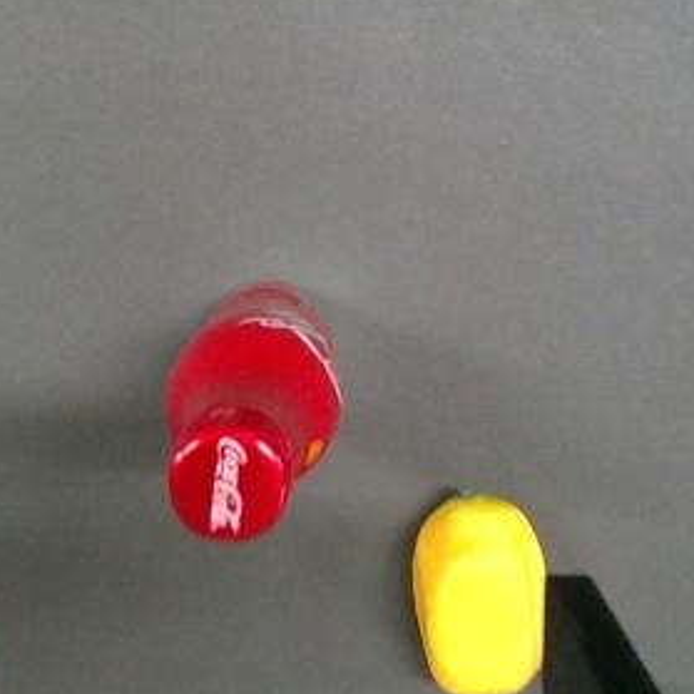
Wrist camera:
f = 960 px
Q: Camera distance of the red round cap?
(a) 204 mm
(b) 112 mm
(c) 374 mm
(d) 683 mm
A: a
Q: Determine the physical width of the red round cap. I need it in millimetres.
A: 26 mm.
